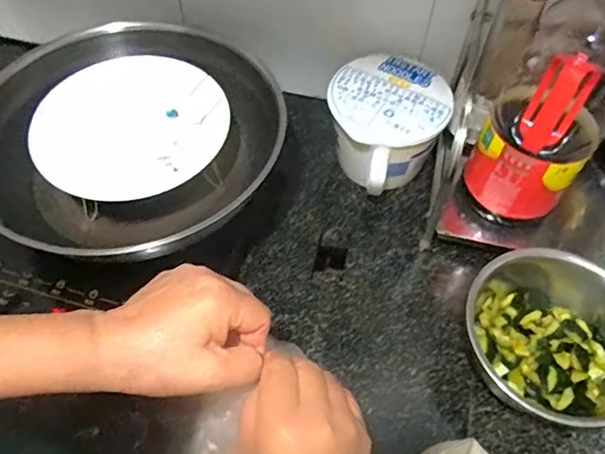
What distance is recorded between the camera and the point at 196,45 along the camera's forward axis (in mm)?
628

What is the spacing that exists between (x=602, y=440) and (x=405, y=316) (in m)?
0.226

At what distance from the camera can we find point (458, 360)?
0.572 m

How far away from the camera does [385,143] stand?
61.0 cm

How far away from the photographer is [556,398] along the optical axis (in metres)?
0.521

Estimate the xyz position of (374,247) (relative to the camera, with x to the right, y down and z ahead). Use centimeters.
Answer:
(8.8, 2.5, 65.1)

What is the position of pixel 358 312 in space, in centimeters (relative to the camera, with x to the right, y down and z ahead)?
(6.3, 9.6, 59.9)

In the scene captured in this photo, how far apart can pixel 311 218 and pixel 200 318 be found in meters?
0.360

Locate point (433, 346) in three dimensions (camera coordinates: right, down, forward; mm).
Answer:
(144, 131, 581)

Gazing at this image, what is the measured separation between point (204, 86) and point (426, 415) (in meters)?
0.429

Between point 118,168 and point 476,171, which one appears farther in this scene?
point 476,171

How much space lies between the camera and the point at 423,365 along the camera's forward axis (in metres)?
0.567

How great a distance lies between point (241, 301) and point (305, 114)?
48.6cm

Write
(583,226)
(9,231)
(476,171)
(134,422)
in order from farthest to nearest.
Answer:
(583,226) → (476,171) → (9,231) → (134,422)

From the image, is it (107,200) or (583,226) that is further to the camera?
(583,226)

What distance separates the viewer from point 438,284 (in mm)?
629

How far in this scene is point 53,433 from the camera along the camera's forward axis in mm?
357

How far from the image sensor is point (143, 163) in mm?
549

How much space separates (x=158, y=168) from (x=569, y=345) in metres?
0.459

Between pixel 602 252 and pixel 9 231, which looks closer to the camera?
pixel 9 231

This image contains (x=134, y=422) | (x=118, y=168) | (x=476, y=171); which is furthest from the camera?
(x=476, y=171)

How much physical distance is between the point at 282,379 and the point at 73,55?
1.672 feet

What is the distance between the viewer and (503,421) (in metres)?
0.539
